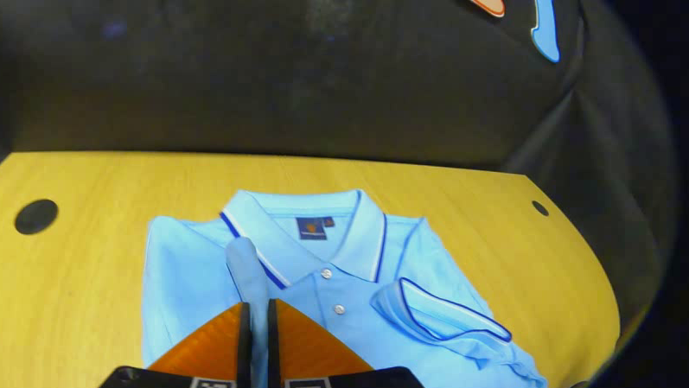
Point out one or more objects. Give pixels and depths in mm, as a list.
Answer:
- light blue polo shirt [404,325]: 188 mm
- wooden table [41,290]: 96 mm

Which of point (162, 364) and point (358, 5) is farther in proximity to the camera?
point (358, 5)

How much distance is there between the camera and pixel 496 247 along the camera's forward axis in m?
0.318

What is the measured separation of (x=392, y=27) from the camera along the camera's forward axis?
26.3 centimetres

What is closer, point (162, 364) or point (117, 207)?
point (162, 364)

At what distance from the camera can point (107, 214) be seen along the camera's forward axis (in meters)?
0.179

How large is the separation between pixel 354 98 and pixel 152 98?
232 millimetres

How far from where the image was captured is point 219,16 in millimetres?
195

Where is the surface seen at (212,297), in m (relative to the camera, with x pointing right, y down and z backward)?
(-0.087, 0.084, -0.163)

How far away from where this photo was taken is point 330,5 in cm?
22.5

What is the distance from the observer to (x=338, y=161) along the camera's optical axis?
0.373m

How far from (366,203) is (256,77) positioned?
0.195m

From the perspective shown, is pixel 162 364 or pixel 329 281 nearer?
pixel 162 364

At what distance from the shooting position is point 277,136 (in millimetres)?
316

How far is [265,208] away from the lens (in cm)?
26.0

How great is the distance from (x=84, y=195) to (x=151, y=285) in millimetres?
142

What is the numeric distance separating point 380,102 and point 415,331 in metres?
0.284

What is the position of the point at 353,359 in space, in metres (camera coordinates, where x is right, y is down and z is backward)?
(0.008, 0.069, -0.087)
